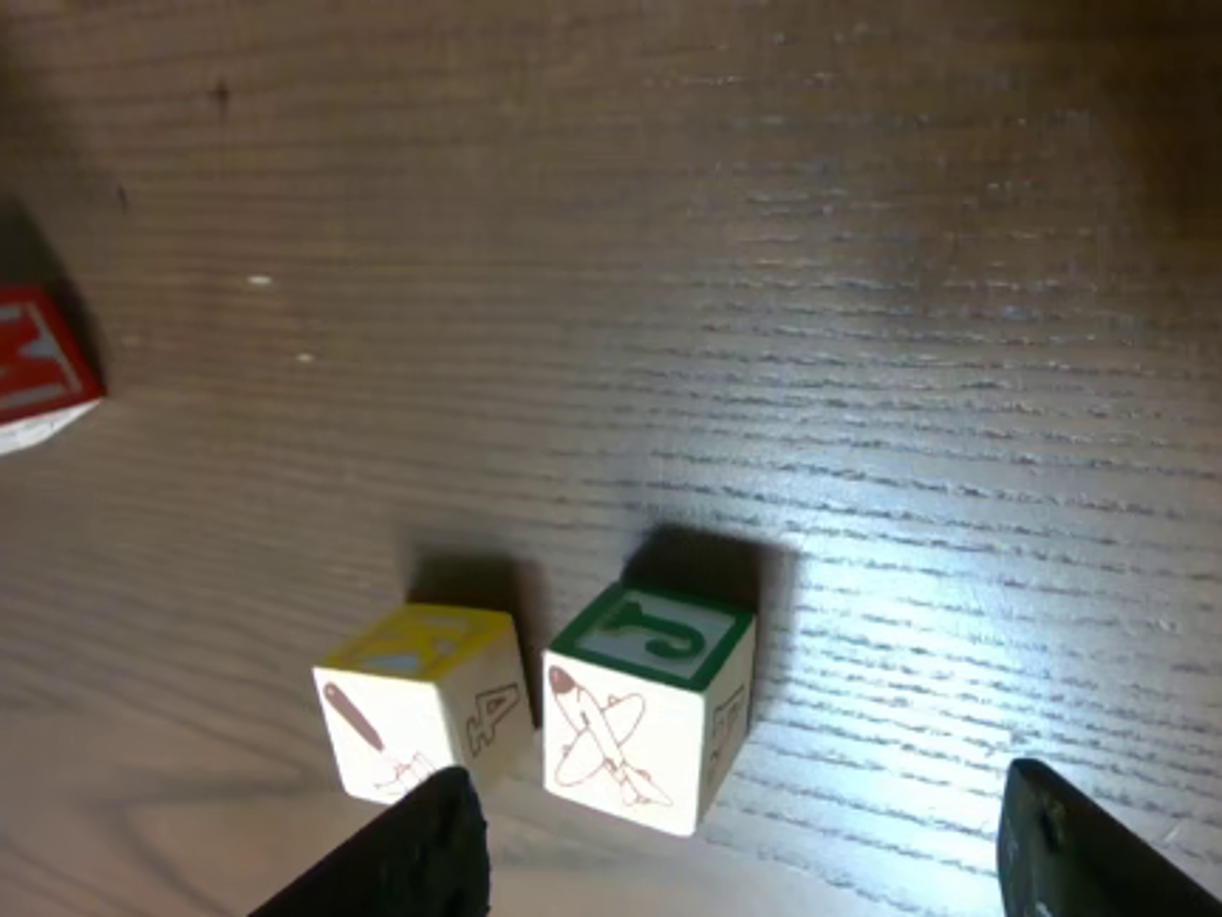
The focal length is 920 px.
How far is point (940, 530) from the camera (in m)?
0.154
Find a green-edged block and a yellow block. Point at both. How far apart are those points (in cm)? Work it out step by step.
Green-edged block: pixel (660, 635), depth ≈ 16.2 cm
Yellow block: pixel (428, 638), depth ≈ 18.4 cm
Offset across the image ≈ 4.8 cm
Depth offset = 18.4 - 16.2 = 2.2 cm
Distance = sqrt(offset across the image^2 + depth offset^2) = sqrt(4.8^2 + 2.2^2) = 5.3 cm
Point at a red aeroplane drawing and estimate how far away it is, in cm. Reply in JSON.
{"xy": [603, 725], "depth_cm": 15.5}
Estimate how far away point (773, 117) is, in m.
0.140
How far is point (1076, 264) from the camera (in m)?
0.132
